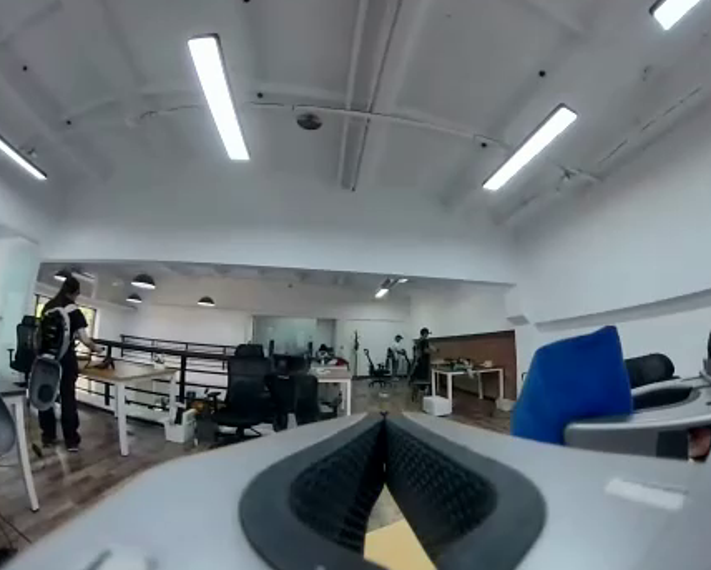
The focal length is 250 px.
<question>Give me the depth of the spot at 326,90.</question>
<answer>Its depth is about 2254 mm.</answer>
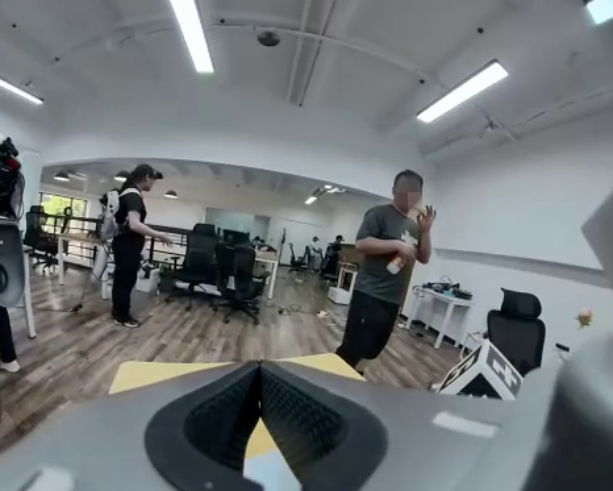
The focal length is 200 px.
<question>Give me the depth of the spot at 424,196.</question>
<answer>Its depth is about 3750 mm.</answer>
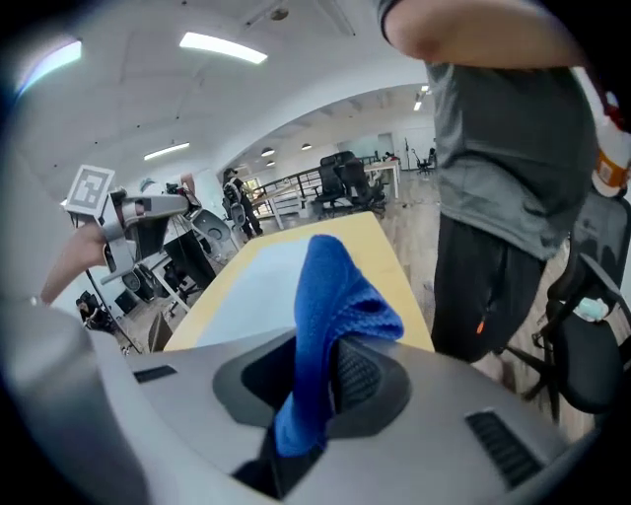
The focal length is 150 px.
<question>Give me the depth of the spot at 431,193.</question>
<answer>Its depth is about 2811 mm.</answer>
